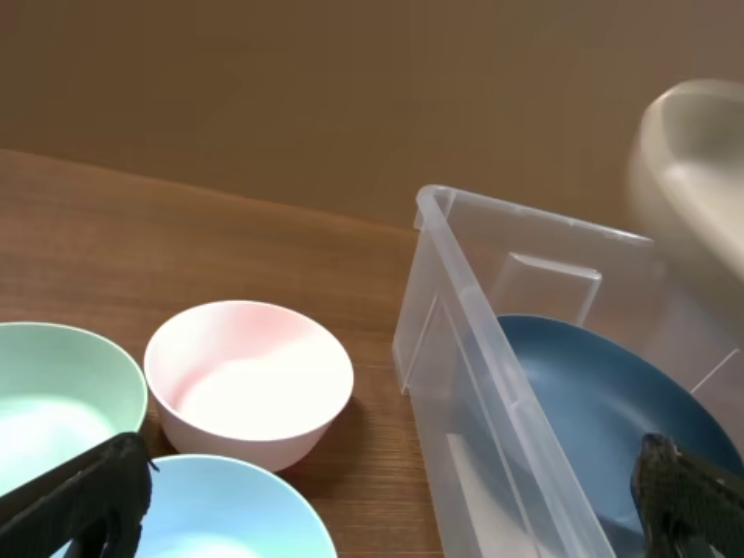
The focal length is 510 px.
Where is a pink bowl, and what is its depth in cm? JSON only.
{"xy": [247, 365], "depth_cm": 34.4}
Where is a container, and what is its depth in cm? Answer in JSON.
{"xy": [512, 258], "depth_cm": 41.9}
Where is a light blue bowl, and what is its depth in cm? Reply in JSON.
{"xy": [227, 512], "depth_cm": 23.9}
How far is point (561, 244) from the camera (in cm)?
42.2
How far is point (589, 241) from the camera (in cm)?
42.6
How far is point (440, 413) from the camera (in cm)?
31.2
